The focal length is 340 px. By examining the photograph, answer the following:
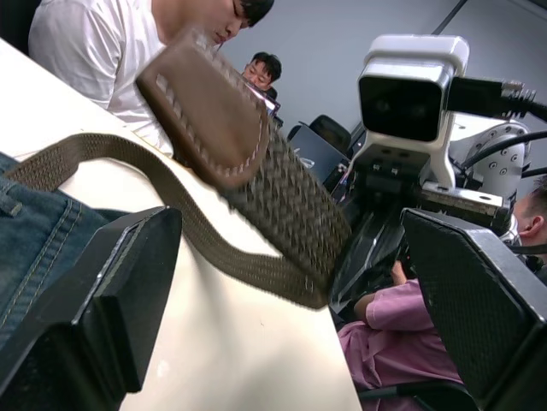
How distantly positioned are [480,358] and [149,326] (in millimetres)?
70

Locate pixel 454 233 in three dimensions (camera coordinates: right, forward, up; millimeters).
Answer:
(41, 75, -6)

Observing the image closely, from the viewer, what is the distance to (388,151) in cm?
18.8

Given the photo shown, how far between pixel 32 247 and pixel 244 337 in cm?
19.2

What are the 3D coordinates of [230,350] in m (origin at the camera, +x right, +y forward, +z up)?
(-0.038, 0.298, -0.129)

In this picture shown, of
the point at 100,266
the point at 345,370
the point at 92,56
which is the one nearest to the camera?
the point at 100,266

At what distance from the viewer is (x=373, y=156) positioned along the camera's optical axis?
0.625ft

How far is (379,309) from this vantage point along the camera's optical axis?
2.994ft

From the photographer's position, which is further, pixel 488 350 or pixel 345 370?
pixel 345 370

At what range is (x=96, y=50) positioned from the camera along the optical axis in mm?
704

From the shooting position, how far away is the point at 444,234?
0.079 m

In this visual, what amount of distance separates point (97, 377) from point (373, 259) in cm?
12.2

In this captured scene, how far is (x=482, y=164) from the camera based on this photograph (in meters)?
0.262

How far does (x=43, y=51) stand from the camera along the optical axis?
2.256ft

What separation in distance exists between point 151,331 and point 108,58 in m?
0.810

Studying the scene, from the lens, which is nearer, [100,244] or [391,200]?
[100,244]

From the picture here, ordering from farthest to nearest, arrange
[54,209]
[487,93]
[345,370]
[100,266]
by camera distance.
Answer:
[345,370] > [54,209] > [487,93] > [100,266]

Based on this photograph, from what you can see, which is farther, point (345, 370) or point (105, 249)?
point (345, 370)

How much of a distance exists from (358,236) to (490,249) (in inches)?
3.77

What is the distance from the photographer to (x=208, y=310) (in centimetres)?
31.9

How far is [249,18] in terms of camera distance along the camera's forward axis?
87.7cm

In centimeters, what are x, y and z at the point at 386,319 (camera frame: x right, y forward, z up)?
(30.6, 90.7, -31.1)

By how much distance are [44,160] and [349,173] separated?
0.243 m
